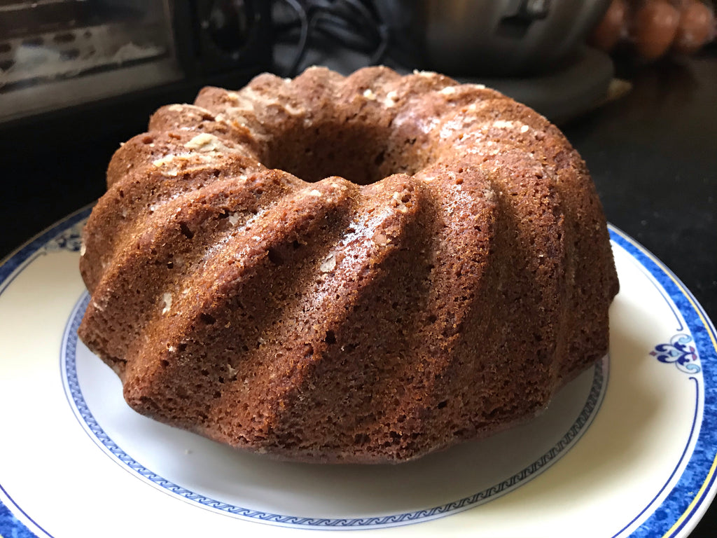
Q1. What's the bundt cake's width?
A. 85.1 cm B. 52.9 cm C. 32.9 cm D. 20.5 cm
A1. D.

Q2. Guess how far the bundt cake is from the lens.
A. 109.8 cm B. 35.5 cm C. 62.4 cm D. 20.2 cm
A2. B.

